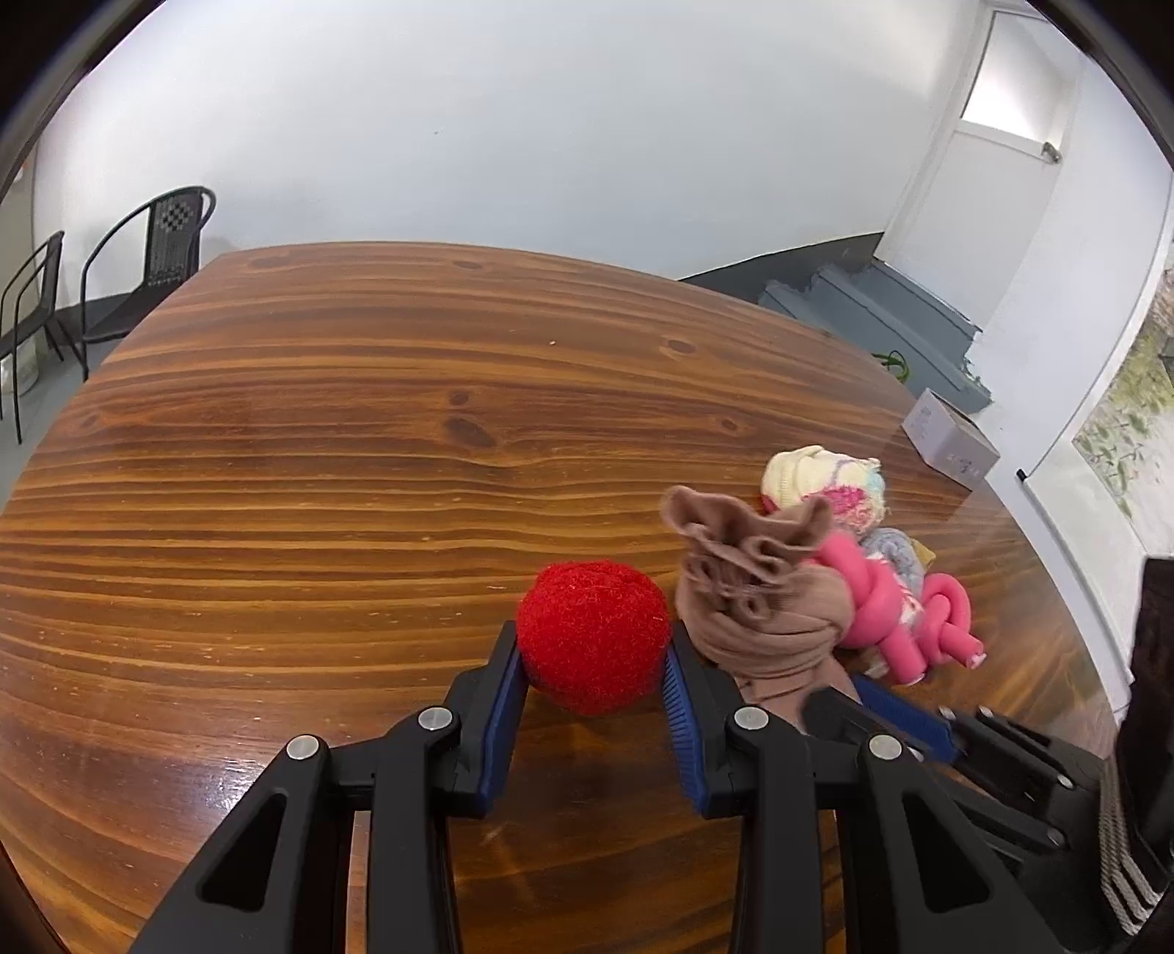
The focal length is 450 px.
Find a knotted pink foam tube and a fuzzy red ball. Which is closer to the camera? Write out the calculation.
Knotted pink foam tube: at (943, 637), depth: about 18.0 cm
Fuzzy red ball: at (593, 624), depth: about 10.3 cm
Compare the depths: 10.3 < 18.0
Answer: fuzzy red ball
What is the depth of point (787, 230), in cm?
145.8
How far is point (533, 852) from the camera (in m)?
0.105
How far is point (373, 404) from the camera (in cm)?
21.3
